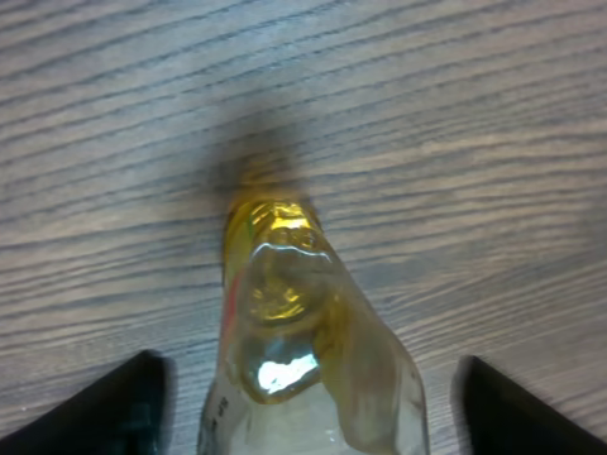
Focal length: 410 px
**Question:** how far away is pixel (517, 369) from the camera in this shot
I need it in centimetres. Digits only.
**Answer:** 23.2

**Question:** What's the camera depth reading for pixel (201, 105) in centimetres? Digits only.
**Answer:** 17.4

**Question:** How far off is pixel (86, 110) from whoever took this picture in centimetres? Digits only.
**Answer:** 16.9

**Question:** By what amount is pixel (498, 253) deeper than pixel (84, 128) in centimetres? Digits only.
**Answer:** 4.0

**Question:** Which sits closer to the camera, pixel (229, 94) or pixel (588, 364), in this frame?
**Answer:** pixel (229, 94)

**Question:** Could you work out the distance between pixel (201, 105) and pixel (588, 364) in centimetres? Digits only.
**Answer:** 25.8

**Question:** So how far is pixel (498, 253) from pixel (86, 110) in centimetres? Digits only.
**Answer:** 20.4

